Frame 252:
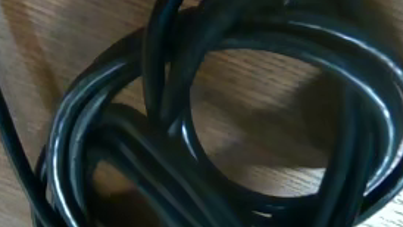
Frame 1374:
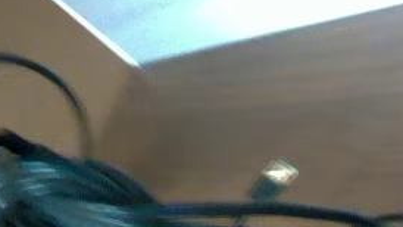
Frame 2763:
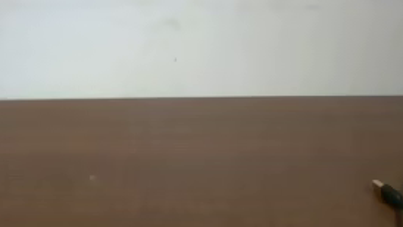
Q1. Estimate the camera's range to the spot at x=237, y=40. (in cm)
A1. 60.2 centimetres

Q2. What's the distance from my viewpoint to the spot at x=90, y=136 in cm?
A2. 54.6 centimetres

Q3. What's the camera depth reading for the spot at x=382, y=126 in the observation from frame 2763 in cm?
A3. 54.0 centimetres

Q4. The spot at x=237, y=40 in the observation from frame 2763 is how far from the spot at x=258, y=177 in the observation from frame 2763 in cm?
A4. 21.1 centimetres

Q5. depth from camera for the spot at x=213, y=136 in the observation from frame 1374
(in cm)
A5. 77.0 centimetres

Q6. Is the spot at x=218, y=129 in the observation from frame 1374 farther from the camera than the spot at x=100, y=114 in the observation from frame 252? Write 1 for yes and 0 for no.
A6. 1

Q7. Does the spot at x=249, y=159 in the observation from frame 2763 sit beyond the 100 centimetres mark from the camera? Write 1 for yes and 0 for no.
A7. 0

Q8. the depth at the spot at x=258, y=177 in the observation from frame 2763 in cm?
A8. 45.4 centimetres

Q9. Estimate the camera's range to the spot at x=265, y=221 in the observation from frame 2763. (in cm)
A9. 39.1 centimetres

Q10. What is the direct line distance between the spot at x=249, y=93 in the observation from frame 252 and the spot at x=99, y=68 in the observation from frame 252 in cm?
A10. 4.6 centimetres

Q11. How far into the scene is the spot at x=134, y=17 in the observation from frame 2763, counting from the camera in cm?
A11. 59.8 centimetres

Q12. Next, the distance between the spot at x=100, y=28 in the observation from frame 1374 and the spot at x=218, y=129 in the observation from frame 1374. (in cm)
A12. 43.7 centimetres

